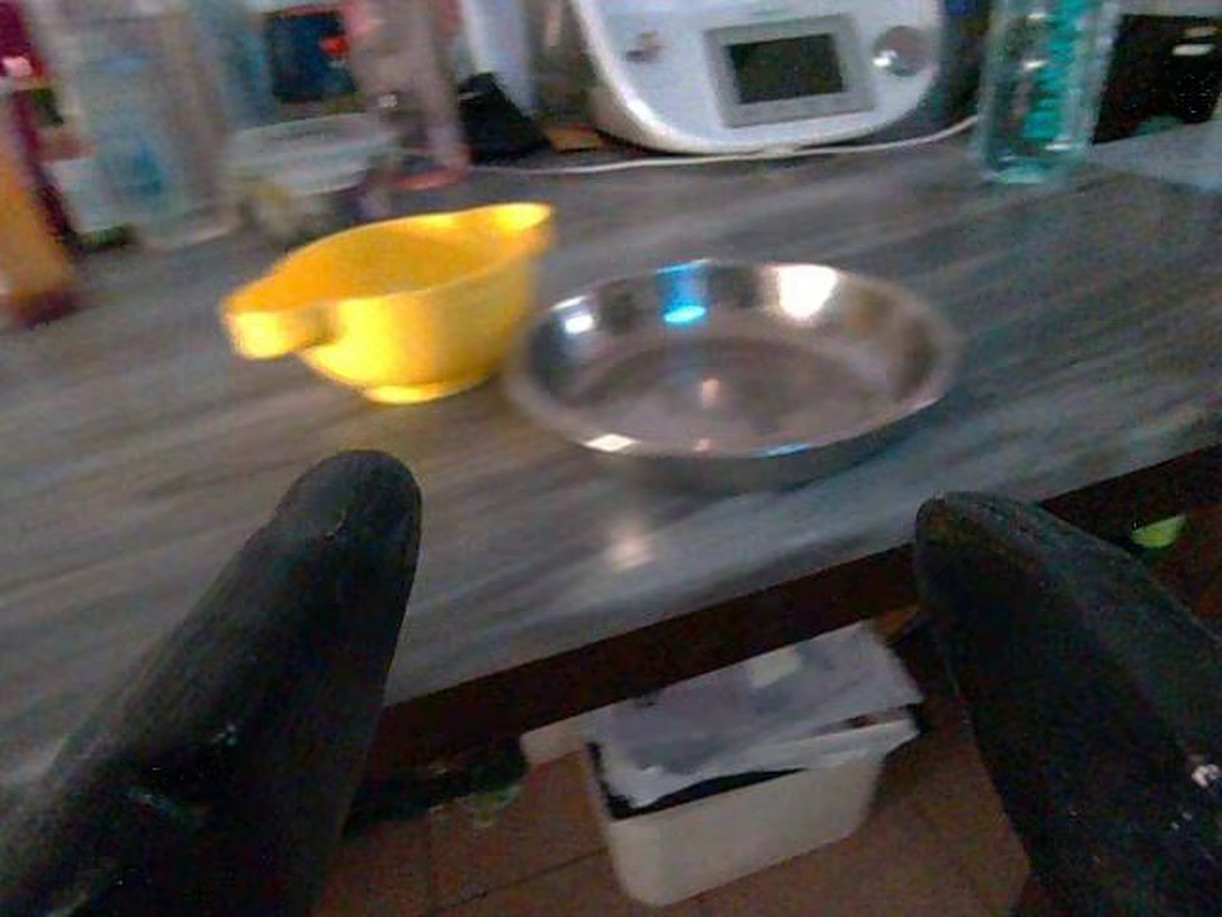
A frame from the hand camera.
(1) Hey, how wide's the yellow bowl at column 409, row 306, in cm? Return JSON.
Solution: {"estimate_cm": 11.3}
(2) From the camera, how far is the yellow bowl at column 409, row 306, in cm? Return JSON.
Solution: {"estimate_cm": 27.8}
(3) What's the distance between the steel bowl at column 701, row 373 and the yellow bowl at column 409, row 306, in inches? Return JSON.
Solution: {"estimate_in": 4.6}
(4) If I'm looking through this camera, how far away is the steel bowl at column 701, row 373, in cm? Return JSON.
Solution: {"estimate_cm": 31.8}
